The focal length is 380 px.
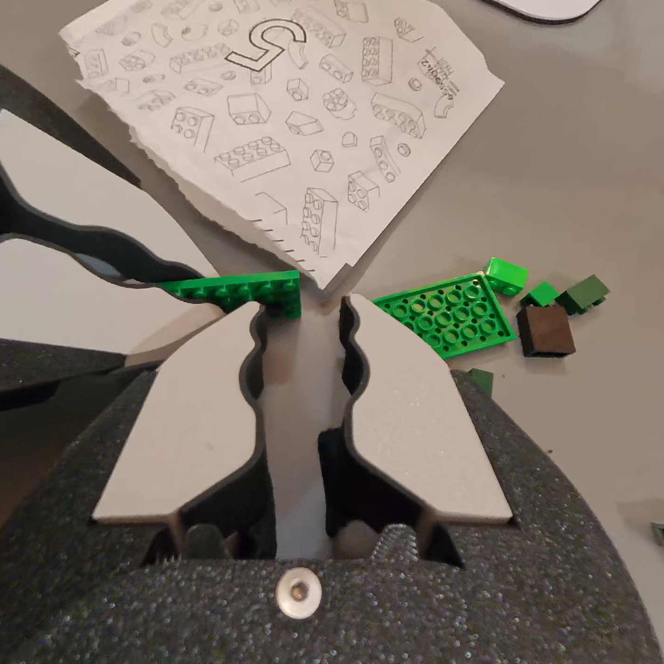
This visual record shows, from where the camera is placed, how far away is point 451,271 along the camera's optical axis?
0.572ft

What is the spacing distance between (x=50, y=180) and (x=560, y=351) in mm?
182

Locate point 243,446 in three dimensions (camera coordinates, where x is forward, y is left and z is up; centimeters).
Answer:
(7.3, 1.8, -2.3)

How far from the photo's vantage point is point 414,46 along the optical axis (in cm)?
19.8

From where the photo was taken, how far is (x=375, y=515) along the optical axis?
7.2 centimetres

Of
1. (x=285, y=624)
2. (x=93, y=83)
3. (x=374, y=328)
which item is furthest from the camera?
(x=93, y=83)

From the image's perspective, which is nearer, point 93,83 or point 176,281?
point 176,281

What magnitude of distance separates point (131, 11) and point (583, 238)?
0.837 ft

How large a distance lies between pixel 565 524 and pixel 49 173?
0.142 m

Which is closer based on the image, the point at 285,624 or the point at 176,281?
the point at 285,624

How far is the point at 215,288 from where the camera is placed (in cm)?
13.1

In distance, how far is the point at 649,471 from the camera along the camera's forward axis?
5.76 inches

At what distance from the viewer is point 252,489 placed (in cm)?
7.2

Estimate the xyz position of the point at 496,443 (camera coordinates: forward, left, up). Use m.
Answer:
(0.078, -0.032, -0.022)

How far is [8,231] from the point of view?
98 mm

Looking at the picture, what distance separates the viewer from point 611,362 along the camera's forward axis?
162 millimetres

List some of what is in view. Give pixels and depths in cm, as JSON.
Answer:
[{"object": "table", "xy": [437, 464], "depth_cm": 7.2}, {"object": "held plate", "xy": [245, 289], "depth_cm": 13.2}, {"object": "brown brick", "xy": [546, 337], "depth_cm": 15.6}]

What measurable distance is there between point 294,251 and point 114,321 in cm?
7.6
